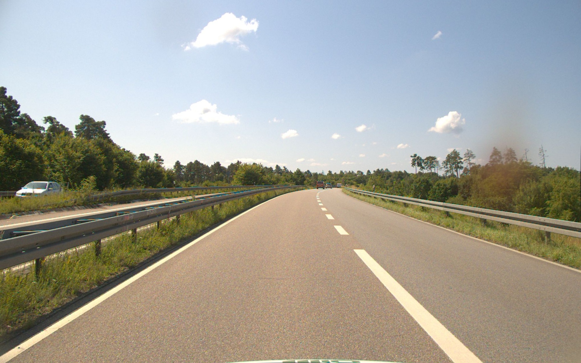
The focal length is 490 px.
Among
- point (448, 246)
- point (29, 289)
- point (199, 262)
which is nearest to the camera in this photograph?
point (29, 289)

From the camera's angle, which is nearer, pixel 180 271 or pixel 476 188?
pixel 180 271

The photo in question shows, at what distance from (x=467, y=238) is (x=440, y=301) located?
808cm

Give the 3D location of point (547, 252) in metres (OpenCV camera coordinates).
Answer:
(5.48, 1.54, 10.62)

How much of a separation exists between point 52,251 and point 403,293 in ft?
15.3

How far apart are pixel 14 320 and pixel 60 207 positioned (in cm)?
1748

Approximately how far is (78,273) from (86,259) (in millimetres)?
683

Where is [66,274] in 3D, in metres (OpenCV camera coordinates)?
(-3.15, 1.26, 6.72)

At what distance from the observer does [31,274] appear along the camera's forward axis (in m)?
5.86

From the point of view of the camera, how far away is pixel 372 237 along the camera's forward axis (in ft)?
44.5

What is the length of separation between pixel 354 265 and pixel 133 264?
12.9ft

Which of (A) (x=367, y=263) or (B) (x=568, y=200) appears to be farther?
(B) (x=568, y=200)

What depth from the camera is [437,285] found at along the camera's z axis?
738 cm

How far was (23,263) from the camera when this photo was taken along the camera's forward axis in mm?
5495

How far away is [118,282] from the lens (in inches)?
283

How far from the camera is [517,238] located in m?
12.6

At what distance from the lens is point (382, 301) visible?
6.35m

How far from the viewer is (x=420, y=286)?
725cm

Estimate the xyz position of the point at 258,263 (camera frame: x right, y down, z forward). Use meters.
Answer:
(-0.67, 1.51, 9.08)

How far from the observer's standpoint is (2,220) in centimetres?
1643

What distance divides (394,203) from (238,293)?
2479cm

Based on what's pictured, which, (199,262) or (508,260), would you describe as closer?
(199,262)

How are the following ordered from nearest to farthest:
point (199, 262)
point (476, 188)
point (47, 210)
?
point (199, 262) → point (47, 210) → point (476, 188)
